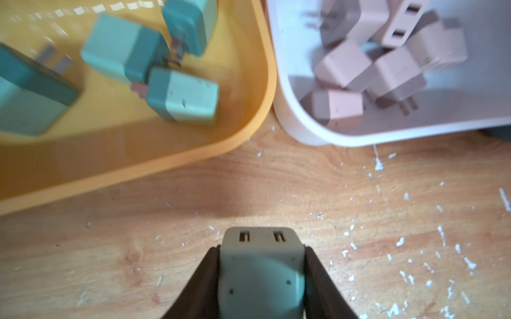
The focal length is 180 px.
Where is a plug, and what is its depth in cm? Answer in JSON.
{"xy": [261, 277], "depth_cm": 7.6}
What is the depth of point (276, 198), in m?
0.168
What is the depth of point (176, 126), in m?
0.158
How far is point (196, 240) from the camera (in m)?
0.153
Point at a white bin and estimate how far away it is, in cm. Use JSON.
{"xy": [464, 100], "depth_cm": 19.6}
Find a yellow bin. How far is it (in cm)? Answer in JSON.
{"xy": [109, 143], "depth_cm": 14.8}
